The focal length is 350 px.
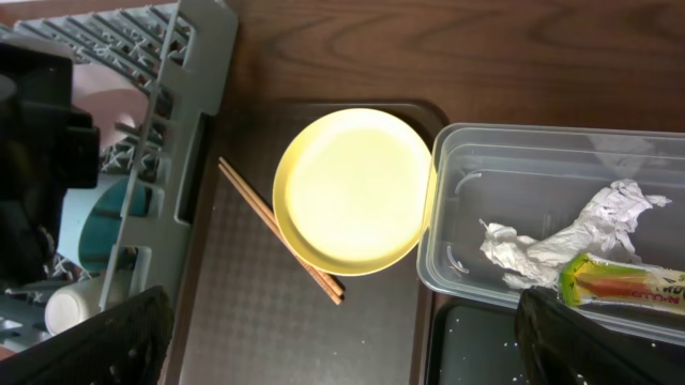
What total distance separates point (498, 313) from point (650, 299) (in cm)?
11.4

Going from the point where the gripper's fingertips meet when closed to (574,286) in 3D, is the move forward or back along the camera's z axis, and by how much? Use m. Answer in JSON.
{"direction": "forward", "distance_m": 0.189}

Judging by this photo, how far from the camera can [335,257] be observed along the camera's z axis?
38.8cm

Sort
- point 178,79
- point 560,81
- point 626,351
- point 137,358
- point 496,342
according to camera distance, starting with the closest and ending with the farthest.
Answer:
point 626,351, point 137,358, point 496,342, point 560,81, point 178,79

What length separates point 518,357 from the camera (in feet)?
1.028

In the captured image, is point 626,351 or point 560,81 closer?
point 626,351

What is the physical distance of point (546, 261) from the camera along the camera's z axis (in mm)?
300

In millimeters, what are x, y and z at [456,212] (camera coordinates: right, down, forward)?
(120, 22, 355)

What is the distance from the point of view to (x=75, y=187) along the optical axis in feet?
1.052

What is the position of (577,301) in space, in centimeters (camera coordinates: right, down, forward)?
(19.5, 9.0, 28.1)

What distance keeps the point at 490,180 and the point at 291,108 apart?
0.825 ft

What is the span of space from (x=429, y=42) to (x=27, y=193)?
0.400 meters

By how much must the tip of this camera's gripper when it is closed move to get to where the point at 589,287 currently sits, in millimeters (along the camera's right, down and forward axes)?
(205, 44, 187)

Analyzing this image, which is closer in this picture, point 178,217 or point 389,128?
point 389,128

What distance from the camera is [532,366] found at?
0.287 ft

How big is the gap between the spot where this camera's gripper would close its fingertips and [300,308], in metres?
0.311

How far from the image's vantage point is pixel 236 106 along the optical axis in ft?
1.566

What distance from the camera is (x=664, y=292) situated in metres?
0.269

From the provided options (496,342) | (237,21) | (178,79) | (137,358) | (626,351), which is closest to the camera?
(626,351)

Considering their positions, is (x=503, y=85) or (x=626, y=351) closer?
(x=626, y=351)

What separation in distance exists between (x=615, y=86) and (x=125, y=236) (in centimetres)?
52.2

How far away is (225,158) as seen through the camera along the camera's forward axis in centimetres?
46.1

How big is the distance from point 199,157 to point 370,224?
24.9cm

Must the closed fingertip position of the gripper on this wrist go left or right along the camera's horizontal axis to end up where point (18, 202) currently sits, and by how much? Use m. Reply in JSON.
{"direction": "left", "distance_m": 0.204}

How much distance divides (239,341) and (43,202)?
0.825 ft

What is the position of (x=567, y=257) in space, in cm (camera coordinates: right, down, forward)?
(19.4, 5.6, 29.2)

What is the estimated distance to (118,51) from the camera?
46.0 cm
